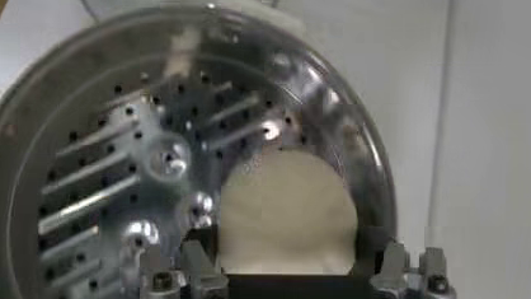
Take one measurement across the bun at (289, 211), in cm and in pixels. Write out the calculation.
Actual size ~ 7.3 cm
Opposite edges: (221, 211), (356, 211)
Size in the image = 356 - 221 = 135 px
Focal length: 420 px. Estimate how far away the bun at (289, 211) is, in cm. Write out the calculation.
Distance from the camera = focal length * actual size / size in the image = 420 * 7.3 / 135 = 22.7 cm
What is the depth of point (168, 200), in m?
0.350
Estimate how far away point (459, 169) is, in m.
0.547
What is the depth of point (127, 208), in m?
0.341
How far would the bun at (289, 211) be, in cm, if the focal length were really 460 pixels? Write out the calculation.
Distance from the camera = focal length * actual size / size in the image = 460 * 7.3 / 135 = 24.9 cm
